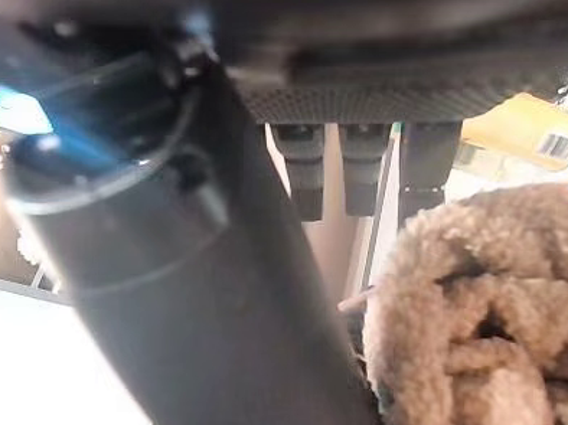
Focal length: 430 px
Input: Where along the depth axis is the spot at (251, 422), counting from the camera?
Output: approx. 2.9 inches
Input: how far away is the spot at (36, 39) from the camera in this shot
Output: approx. 2.2 inches
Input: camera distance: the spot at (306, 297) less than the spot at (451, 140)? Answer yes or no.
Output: yes
